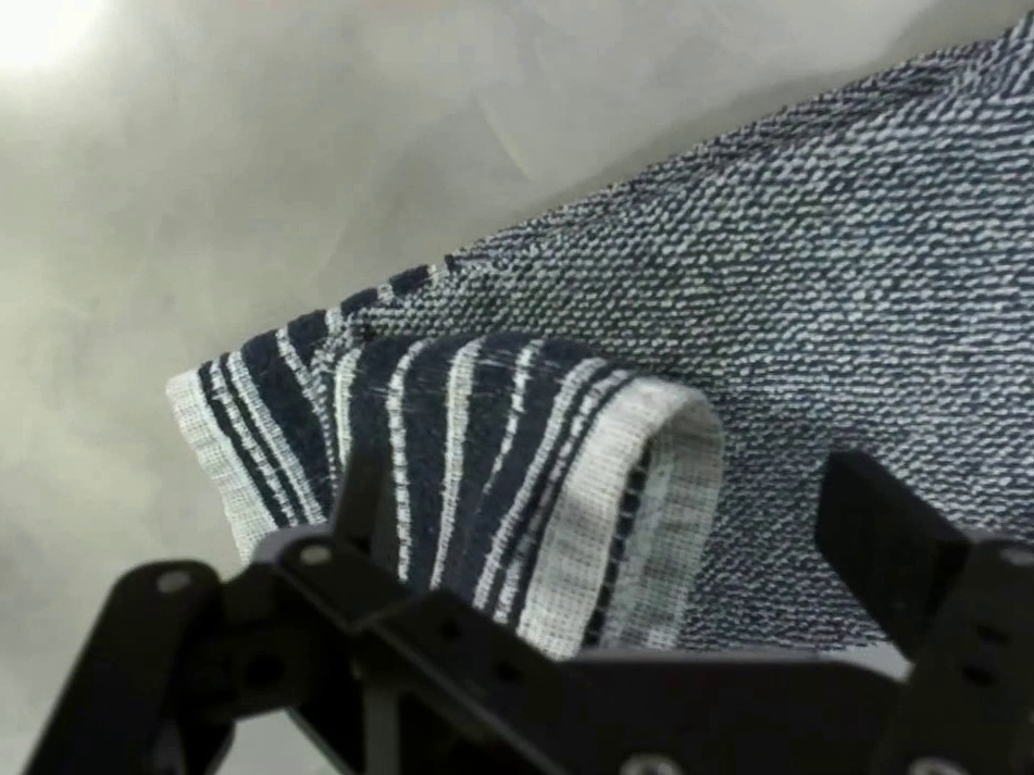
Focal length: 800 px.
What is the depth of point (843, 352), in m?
0.238
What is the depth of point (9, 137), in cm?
29.5
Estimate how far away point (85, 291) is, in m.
0.305
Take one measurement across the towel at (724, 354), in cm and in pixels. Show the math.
Real size ≈ 16.6 cm
Endpoints: (649, 169), (843, 646)
Size in pixels = sqrt((843 - 649)^2 + (646 - 169)^2) = 515 px
